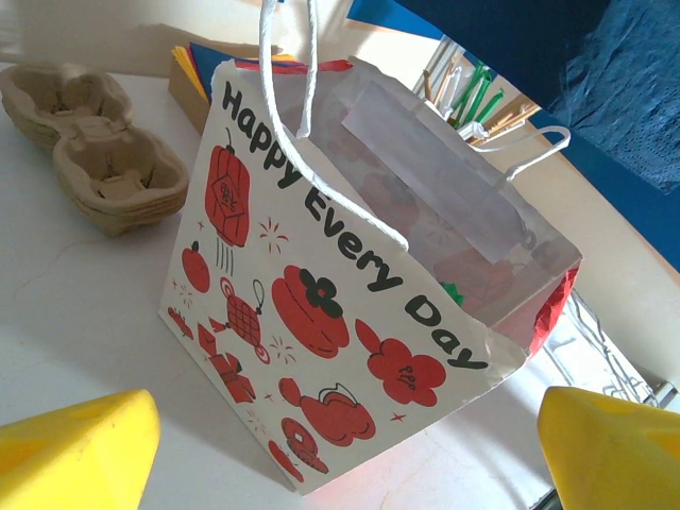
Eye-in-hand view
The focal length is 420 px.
Let me know the depth of the point at (x=610, y=278).
A) 3220mm
B) 6842mm
C) 1516mm
D) 713mm
Answer:
D
Out of the point at (x=61, y=20) and the point at (x=548, y=240), which is closer in?
A) the point at (x=548, y=240)
B) the point at (x=61, y=20)
Answer:
A
Could you estimate how far the point at (x=243, y=184) is from the camera?
A) 355mm
B) 232mm
Answer:
B
Depth-wise, which is further back, the point at (x=173, y=464) or the point at (x=342, y=457)?
A) the point at (x=342, y=457)
B) the point at (x=173, y=464)
Answer:
B
